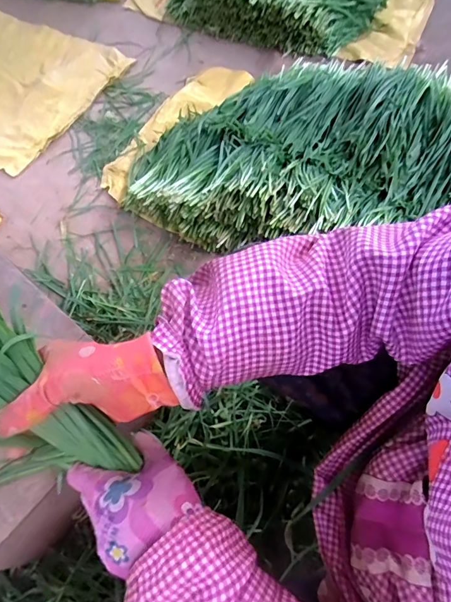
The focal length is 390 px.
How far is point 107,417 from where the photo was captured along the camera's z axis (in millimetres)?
325

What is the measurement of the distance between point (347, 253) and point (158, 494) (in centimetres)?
24.5

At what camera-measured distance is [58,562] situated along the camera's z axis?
0.61m

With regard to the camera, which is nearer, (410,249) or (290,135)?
(410,249)

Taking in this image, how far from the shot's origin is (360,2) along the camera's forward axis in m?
1.22

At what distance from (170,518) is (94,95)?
1.19 m

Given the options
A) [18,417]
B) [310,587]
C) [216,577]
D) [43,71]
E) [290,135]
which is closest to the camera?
[216,577]

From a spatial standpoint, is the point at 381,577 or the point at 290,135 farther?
the point at 290,135

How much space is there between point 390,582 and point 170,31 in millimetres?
1502

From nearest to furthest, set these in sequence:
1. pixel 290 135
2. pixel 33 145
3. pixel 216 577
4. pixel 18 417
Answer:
1. pixel 216 577
2. pixel 18 417
3. pixel 290 135
4. pixel 33 145

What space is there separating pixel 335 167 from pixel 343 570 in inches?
28.22

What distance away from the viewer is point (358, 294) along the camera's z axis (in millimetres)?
305

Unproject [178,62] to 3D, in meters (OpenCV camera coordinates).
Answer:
(-0.142, -0.726, 1.218)

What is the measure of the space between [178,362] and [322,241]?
0.16 meters

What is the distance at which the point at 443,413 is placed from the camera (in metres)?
0.28

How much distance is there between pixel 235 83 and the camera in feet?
3.81

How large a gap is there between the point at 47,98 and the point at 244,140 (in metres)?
0.66

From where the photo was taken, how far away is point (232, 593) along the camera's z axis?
0.828 feet

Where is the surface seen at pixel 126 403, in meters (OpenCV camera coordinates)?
(-0.077, 0.080, 0.305)

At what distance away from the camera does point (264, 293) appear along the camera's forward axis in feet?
1.01

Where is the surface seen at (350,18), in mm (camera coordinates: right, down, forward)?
(376, -841, 1170)

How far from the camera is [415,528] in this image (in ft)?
1.00

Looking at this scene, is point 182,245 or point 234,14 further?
point 234,14
